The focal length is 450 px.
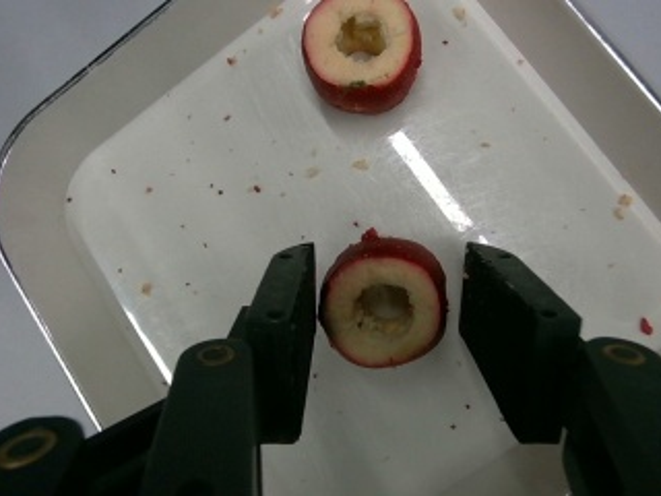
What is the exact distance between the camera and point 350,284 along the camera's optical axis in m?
0.099

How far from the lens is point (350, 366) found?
0.118 meters

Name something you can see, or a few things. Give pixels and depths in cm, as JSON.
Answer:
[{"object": "cored red slice", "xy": [383, 304], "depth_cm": 10.1}, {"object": "tray floor", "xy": [224, 187], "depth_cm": 12.8}]

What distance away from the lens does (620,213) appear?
0.108 m

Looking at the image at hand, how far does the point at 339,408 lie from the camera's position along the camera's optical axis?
0.118 metres

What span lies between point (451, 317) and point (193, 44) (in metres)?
0.103

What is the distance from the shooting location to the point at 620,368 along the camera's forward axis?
0.059 metres

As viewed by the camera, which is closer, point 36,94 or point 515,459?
point 515,459

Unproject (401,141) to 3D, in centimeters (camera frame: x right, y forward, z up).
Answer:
(1.9, 11.9, 2.8)

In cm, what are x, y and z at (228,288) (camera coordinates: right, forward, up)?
(-2.8, 12.6, -1.1)

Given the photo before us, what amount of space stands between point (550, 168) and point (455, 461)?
0.078 metres

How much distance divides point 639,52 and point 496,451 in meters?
0.109

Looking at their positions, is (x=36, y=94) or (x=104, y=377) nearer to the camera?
(x=104, y=377)

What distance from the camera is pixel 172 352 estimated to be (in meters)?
0.128

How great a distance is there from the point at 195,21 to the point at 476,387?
0.122 m

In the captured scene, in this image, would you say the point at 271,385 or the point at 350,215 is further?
the point at 350,215

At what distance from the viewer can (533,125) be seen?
11.3cm

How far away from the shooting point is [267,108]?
12.7cm
